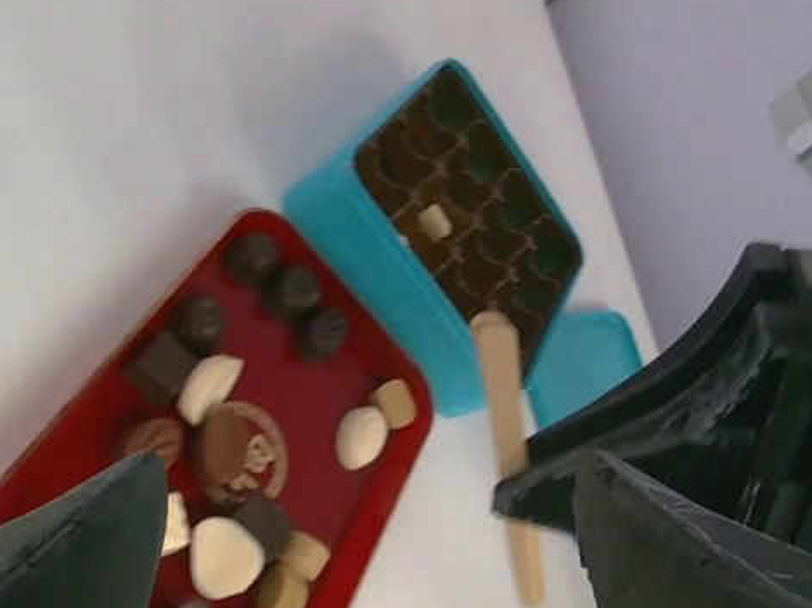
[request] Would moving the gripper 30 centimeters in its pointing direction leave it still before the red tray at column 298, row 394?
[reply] no
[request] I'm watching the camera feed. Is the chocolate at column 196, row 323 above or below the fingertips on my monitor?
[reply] In the photo, the chocolate at column 196, row 323 is above the fingertips.
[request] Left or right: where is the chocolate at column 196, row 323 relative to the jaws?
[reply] Pretty sure it's left.
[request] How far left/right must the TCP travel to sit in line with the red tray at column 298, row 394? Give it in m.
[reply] About 0.040 meters to the left.
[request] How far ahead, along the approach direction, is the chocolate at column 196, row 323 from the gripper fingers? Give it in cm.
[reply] Approximately 16.3 centimeters.
